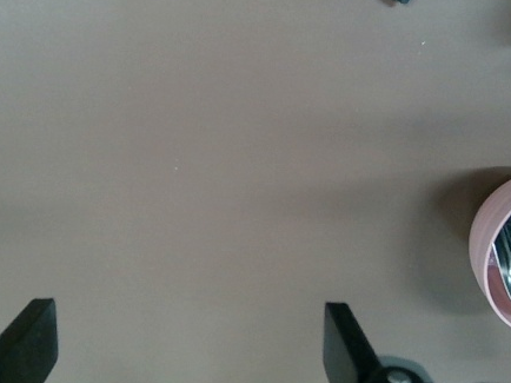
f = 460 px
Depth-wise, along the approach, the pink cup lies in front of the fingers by 12.5 inches.
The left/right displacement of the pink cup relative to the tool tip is 12.4 inches to the right.
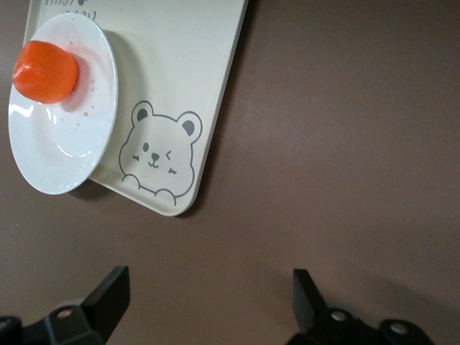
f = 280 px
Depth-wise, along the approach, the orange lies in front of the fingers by 7.4 inches.
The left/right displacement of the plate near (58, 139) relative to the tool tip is 9.0 inches to the left.
